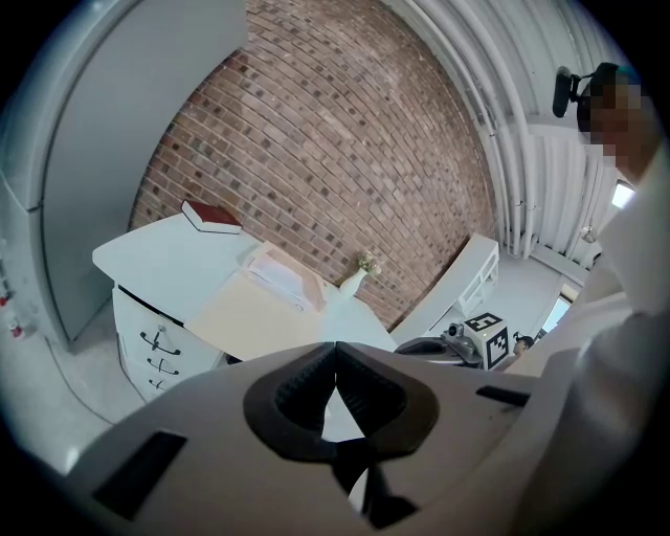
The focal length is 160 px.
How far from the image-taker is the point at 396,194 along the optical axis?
972 mm

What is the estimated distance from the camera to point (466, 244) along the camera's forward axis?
4.977 ft

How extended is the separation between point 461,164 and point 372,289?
1368 millimetres

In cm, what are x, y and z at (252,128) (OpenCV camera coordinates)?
(-39.1, -66.6, 56.8)

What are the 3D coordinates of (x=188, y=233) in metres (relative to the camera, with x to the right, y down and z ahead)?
(-0.488, -0.110, 0.418)

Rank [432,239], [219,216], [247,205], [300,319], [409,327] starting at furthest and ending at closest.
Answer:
[409,327] > [432,239] > [247,205] > [219,216] > [300,319]

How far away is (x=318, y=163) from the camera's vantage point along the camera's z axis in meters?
0.751

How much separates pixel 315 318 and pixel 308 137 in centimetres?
85.9

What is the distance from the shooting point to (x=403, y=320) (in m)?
1.563

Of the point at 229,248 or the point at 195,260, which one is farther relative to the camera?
the point at 229,248

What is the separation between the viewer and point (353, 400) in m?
0.083

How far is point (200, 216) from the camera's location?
0.468 metres

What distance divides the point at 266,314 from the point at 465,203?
1.843 meters

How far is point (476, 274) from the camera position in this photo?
47.83 inches

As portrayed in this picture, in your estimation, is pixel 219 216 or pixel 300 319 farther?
pixel 219 216

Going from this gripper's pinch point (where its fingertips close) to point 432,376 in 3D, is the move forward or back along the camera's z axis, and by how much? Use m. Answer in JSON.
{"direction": "back", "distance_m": 0.053}

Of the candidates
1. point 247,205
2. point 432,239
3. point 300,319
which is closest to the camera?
point 300,319

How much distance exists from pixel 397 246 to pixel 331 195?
647mm

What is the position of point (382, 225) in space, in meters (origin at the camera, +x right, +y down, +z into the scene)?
(0.331, -0.282, 1.046)

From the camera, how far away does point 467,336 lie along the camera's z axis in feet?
0.743

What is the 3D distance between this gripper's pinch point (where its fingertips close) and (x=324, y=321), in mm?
516

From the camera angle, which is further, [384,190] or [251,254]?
[384,190]

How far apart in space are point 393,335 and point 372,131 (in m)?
1.777

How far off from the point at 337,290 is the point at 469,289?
134.0cm

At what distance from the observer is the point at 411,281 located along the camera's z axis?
1431 millimetres

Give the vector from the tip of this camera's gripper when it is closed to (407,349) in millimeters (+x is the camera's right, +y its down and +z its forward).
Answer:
(122, 93, 138)

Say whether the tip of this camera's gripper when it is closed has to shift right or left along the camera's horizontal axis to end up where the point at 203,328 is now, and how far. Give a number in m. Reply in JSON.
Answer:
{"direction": "left", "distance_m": 0.262}
